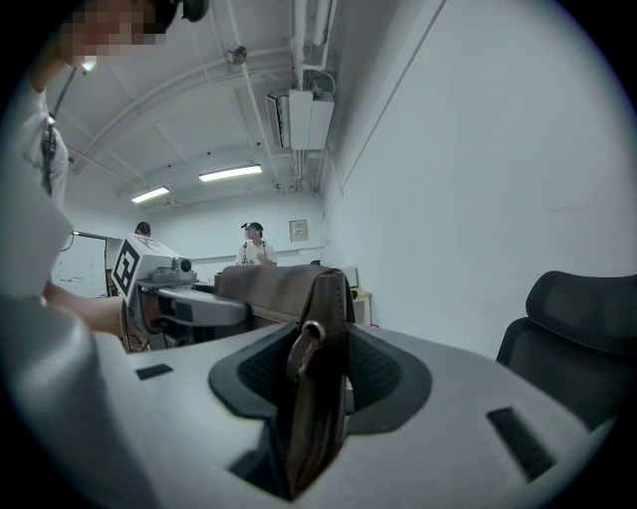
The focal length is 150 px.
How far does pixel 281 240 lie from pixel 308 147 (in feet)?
7.80

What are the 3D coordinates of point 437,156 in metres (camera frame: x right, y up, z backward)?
(0.551, 0.438, -0.527)

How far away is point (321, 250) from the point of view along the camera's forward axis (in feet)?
12.93

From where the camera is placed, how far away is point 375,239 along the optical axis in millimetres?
1290

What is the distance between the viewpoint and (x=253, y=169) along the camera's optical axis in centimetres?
235.9

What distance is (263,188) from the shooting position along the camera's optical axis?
3.65 metres

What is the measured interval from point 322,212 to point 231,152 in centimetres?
259.4

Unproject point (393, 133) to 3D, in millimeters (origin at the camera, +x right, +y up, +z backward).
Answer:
(495, 781, -798)

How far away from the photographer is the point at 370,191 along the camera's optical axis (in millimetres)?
1276

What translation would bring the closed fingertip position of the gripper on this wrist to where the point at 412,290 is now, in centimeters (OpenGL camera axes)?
(58.1, -20.2, -71.9)

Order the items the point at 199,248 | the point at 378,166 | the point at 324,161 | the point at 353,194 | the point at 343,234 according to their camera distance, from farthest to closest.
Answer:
the point at 199,248 > the point at 324,161 > the point at 343,234 > the point at 353,194 > the point at 378,166

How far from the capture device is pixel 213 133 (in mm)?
1924

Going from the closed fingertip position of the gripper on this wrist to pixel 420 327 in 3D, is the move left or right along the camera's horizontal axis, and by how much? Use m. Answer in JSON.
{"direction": "right", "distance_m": 0.606}

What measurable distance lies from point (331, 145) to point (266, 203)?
235.3 centimetres

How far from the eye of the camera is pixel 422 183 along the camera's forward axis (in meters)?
0.67

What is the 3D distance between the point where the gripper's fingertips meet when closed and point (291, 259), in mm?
3834

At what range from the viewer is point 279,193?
12.769 feet

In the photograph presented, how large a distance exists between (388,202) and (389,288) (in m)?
0.67

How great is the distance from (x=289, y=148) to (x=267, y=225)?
6.557 ft

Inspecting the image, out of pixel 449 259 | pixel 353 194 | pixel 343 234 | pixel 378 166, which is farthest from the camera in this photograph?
pixel 343 234

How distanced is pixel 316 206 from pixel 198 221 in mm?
3446

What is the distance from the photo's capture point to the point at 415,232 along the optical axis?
0.78m

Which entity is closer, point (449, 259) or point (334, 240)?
point (449, 259)

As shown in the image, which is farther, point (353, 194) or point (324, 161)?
point (324, 161)

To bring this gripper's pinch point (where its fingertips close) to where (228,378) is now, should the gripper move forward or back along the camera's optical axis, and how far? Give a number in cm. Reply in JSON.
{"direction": "back", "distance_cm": 6.1}

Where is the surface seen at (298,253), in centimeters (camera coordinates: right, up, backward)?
(-57.0, -8.5, -388.3)

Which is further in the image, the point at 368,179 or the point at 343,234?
the point at 343,234
